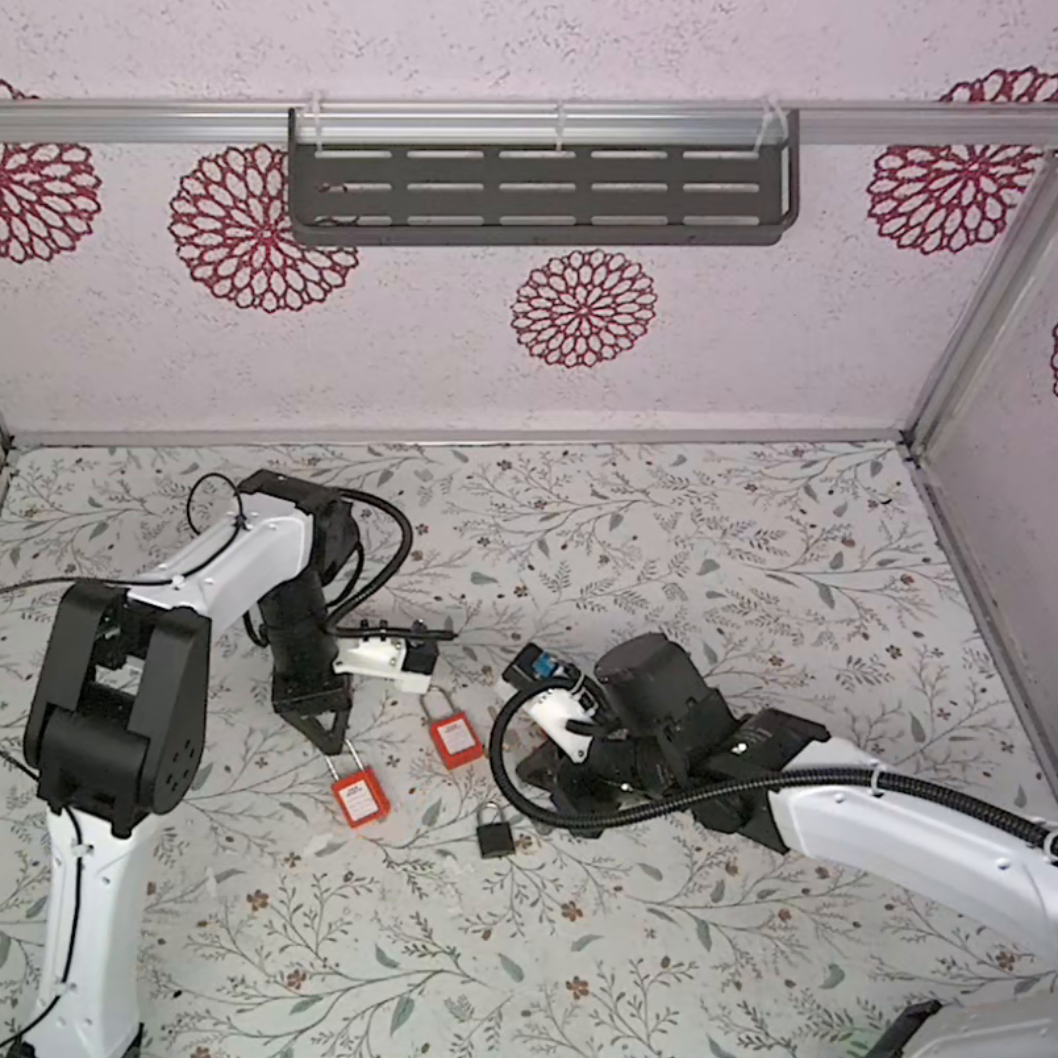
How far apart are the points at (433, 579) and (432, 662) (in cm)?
24.0
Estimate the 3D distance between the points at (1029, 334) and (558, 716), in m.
0.742
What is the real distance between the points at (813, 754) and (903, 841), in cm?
8.2
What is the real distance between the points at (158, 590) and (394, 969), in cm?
43.0
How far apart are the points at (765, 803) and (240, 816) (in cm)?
51.3
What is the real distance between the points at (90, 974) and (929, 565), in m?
0.970
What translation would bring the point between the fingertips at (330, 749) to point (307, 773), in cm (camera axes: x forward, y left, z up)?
3.2, 2.6, -3.0
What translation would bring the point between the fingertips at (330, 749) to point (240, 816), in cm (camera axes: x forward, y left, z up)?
0.7, 8.7, -6.5
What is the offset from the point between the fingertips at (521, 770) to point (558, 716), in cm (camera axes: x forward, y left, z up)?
-9.3, -1.9, 6.5
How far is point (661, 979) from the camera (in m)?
0.836
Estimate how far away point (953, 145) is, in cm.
98.9
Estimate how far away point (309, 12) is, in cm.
88.0
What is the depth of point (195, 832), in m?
0.915
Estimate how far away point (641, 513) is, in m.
1.169
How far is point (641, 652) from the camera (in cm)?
68.3
